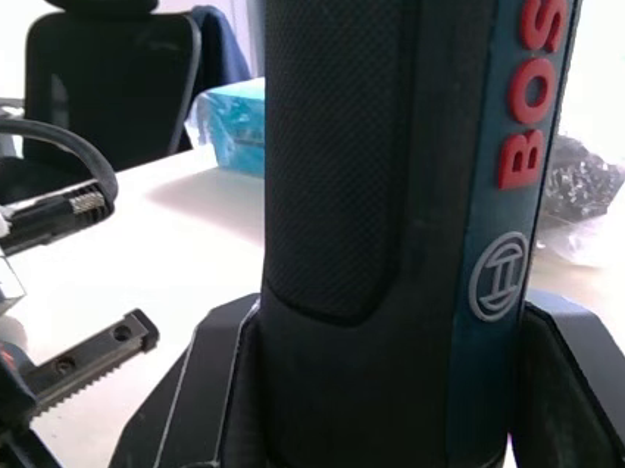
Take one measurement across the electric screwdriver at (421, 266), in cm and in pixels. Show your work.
True size ≈ 3.3 cm
Edges: (266, 264), (529, 268)
Size in pixels = √((529 - 266)² + (268 - 264)²) = 263 px
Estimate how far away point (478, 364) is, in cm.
7.2
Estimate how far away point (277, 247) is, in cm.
7.3
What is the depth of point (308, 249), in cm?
6.9
